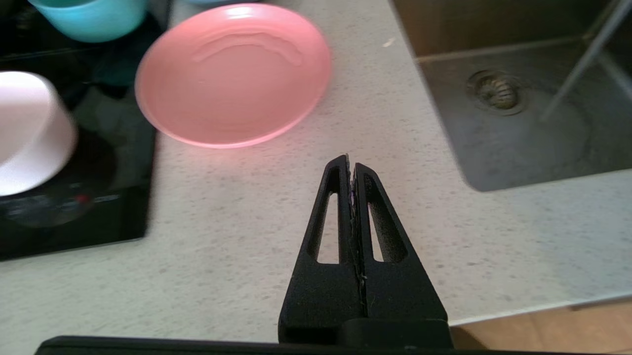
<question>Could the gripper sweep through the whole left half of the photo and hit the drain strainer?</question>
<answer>no</answer>
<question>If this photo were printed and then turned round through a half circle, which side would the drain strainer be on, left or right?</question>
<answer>left</answer>
